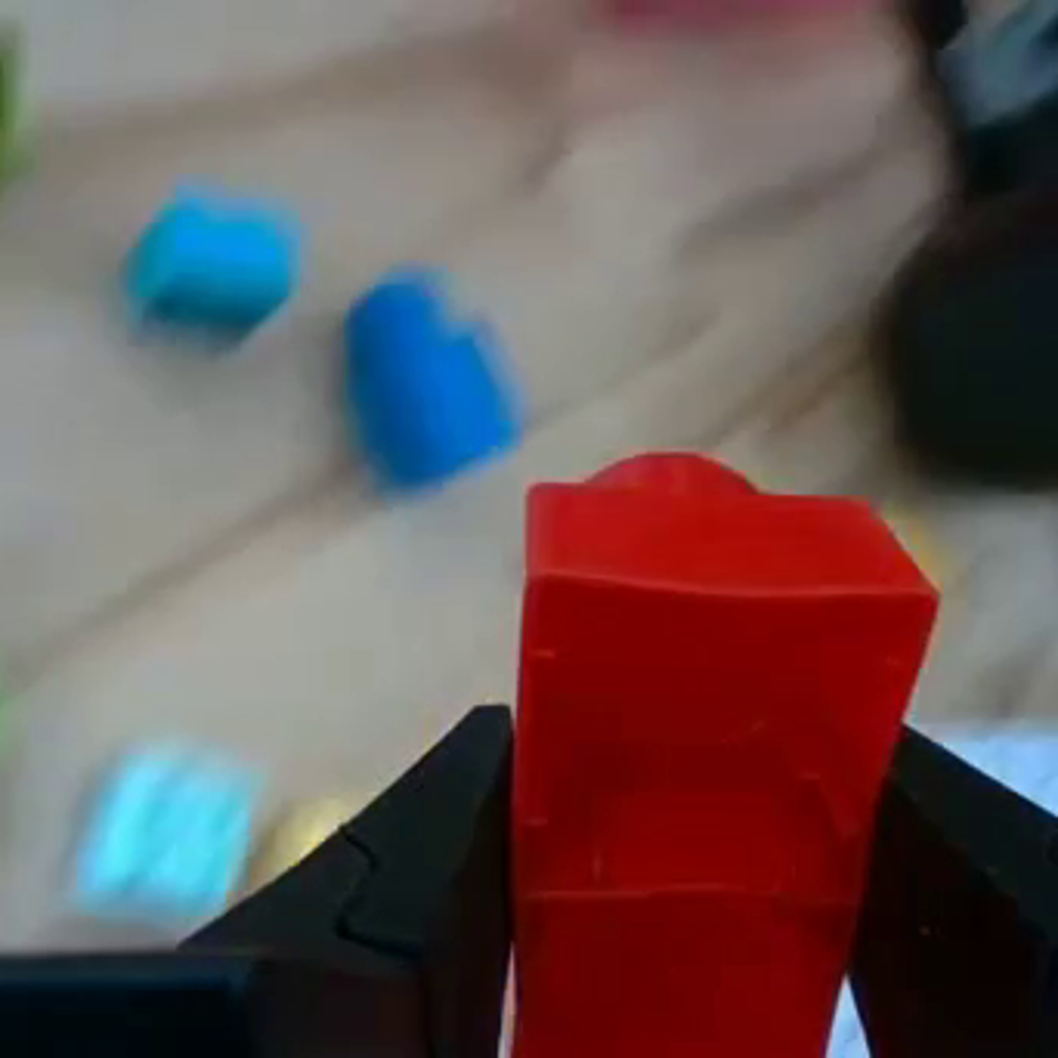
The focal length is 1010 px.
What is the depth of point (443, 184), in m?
0.337
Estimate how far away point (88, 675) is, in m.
0.243
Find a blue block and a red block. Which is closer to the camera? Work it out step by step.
Blue block: pixel (211, 264), depth ~ 24.3 cm
Red block: pixel (728, 601), depth ~ 7.6 cm
Depths: 7.6 < 24.3
Closer: red block
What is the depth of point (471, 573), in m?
0.322
